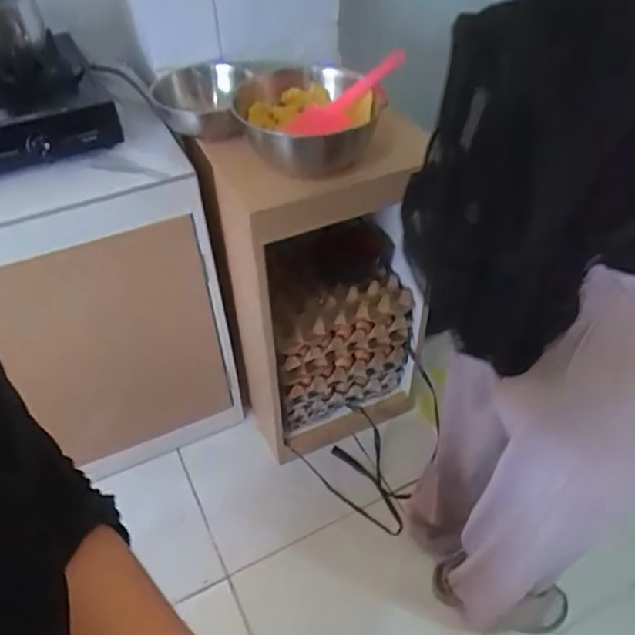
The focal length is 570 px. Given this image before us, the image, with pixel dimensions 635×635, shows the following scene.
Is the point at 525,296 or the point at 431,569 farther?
the point at 431,569

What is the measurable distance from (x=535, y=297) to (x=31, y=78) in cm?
92.8

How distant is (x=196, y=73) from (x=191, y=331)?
1.596 ft

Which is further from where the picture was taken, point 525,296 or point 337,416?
point 337,416

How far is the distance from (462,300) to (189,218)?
574 millimetres

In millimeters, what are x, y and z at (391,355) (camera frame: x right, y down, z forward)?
(164, 85, 1282)

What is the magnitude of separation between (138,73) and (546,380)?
894mm

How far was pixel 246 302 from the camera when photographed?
113.1cm

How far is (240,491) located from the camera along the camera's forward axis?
4.221 feet

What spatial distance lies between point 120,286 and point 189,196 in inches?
10.03

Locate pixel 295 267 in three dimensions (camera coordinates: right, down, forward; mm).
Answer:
(-47, -109, 1235)

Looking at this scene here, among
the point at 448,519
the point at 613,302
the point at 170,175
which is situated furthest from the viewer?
the point at 448,519

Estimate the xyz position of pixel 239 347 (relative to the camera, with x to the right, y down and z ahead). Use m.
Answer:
(-0.170, 0.064, 1.246)

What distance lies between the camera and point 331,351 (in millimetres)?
1186

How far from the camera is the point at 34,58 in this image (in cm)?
98.5

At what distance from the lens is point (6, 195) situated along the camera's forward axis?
890mm

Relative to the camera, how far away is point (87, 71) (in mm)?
1007

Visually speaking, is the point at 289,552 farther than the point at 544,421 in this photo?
Yes

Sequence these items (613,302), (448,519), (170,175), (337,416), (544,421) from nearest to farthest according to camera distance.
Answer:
(613,302) < (544,421) < (170,175) < (448,519) < (337,416)

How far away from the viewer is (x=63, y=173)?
35.59 inches

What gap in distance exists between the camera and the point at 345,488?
4.244 feet

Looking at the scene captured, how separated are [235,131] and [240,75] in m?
0.168

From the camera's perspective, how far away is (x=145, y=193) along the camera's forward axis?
0.915m
